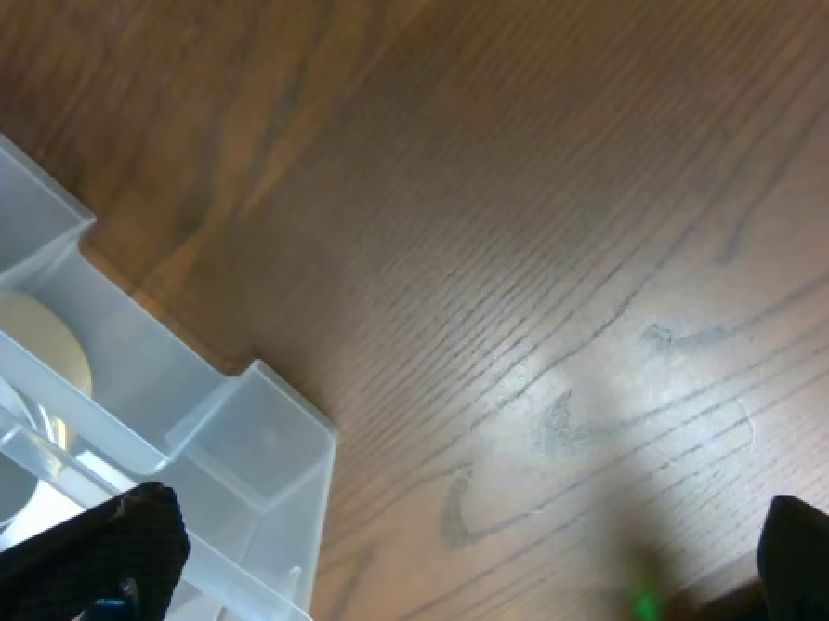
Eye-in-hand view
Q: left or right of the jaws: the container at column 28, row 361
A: left
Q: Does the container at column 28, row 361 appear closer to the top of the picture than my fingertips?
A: yes
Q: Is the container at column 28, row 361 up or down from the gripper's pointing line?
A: down
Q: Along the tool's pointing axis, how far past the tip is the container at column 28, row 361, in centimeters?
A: 11.4 cm
